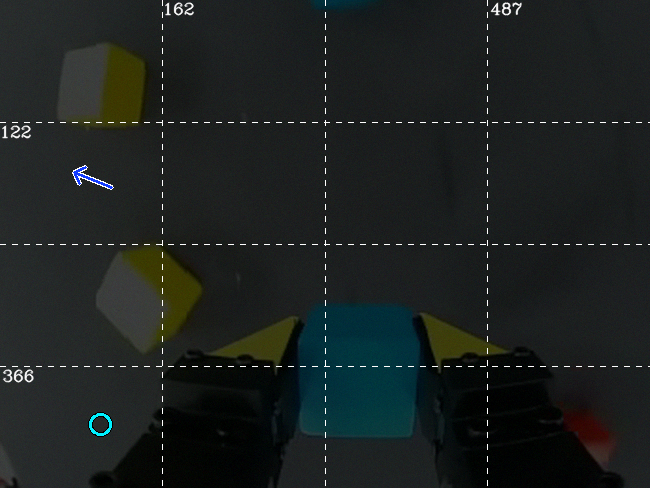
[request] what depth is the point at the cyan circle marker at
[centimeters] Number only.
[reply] 20.2
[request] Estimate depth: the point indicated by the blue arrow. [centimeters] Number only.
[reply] 18.2
